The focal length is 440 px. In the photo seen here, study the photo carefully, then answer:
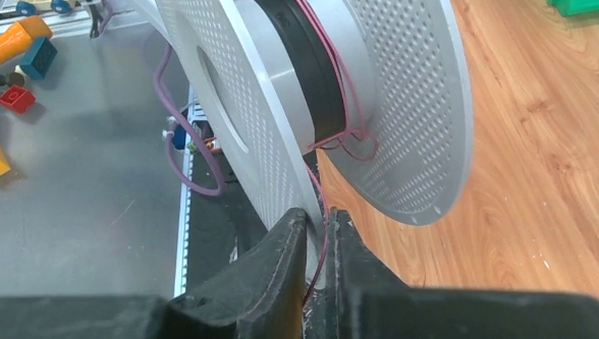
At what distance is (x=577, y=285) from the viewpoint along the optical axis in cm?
39.7

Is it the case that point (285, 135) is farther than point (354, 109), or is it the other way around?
point (354, 109)

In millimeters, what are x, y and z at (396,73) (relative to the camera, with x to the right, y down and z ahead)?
(38, -37, 166)

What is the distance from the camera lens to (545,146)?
0.487 m

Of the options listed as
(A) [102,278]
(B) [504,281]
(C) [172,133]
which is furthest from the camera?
(C) [172,133]

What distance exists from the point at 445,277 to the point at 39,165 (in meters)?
0.528

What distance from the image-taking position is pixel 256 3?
182 mm

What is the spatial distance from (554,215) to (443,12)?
394 mm

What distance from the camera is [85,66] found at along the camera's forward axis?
2.293 ft

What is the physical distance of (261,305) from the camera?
7.1cm

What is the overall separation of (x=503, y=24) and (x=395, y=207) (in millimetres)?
511

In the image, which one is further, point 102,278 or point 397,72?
point 102,278

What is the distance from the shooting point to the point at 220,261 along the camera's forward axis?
47.2 cm

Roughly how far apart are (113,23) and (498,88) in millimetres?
620

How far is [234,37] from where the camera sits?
120 mm

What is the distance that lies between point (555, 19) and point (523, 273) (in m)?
0.397

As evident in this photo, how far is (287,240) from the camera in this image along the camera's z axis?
111mm

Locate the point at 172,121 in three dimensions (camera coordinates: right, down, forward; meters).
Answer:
(-0.168, -0.064, 0.596)

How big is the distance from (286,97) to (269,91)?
56 millimetres

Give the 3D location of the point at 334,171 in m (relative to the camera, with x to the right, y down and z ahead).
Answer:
(0.043, 0.002, 0.518)

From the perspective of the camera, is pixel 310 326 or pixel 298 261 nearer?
pixel 298 261

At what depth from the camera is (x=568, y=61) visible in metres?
0.551

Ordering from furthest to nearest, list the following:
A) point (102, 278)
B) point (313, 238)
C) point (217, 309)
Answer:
point (102, 278), point (313, 238), point (217, 309)
